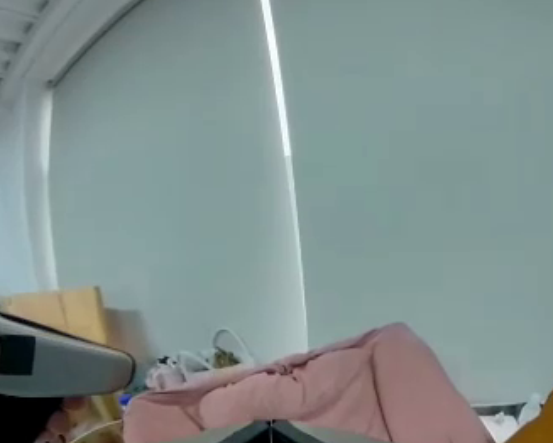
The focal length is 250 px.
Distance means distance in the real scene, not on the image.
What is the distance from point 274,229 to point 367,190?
1.122ft

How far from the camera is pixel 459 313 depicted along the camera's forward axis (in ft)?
2.11

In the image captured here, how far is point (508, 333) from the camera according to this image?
1.890ft

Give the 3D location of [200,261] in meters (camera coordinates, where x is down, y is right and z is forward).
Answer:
(0.158, -0.320, 1.042)

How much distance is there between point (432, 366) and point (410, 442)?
0.17 meters

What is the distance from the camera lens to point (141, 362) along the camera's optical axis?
1202 millimetres

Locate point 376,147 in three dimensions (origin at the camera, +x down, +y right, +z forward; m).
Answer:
(-0.227, 0.291, 0.752)

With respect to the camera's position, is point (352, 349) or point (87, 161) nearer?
point (352, 349)

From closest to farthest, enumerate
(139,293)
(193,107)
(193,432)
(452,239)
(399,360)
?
(193,432) < (399,360) < (452,239) < (193,107) < (139,293)

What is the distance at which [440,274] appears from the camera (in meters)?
0.67

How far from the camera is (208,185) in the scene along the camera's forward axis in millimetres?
1016

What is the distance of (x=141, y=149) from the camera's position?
3.783 feet

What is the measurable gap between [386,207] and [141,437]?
79.8 centimetres

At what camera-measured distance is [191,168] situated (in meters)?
1.05

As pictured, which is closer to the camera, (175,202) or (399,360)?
(399,360)

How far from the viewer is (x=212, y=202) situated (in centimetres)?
101.2

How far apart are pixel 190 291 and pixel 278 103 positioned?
82.7cm

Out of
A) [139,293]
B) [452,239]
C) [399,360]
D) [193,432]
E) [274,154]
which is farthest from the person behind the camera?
[139,293]

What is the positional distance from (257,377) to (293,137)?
720 millimetres

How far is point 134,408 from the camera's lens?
0.992 ft

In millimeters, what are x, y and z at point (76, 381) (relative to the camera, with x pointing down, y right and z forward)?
(67, -94, 84)

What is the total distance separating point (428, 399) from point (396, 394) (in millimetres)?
69

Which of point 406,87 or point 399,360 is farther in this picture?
point 406,87
